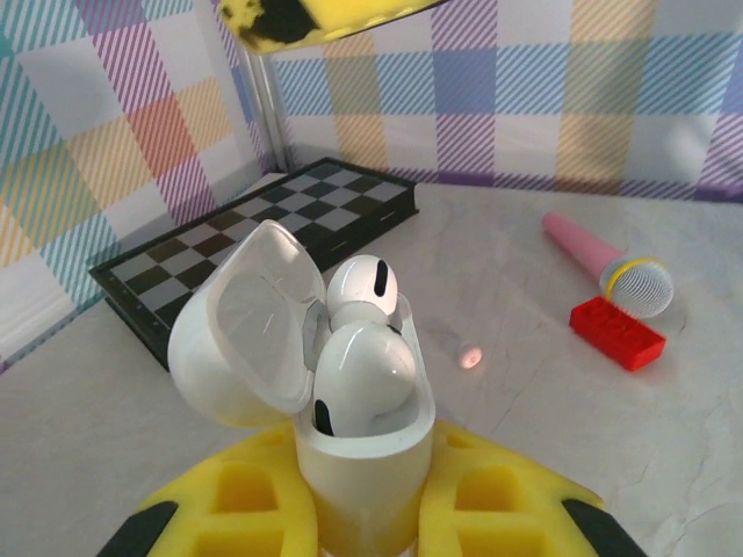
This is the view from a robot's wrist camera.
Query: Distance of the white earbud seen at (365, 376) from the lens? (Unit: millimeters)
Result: 63 mm.
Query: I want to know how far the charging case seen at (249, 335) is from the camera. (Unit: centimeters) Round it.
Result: 6 cm.
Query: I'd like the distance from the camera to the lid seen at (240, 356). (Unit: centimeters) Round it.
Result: 6 cm.
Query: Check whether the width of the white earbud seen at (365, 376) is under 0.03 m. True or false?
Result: True.
